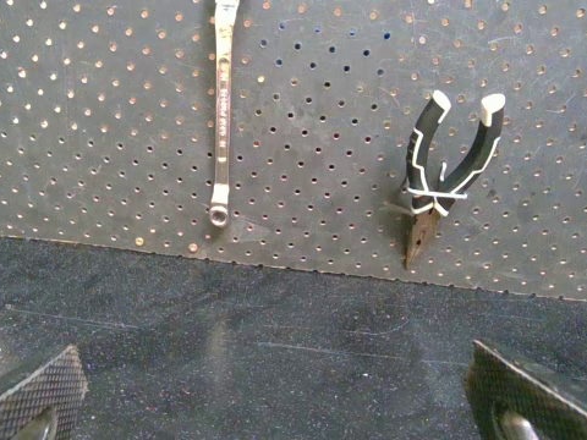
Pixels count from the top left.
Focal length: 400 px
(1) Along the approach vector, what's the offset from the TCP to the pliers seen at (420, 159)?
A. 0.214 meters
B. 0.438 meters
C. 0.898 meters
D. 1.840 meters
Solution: A
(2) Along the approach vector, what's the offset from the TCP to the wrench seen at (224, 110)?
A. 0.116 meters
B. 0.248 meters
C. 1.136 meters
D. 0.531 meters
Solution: B
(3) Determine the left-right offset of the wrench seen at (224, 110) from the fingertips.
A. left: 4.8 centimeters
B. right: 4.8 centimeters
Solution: A
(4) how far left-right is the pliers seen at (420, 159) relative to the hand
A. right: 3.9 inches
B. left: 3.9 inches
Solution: A
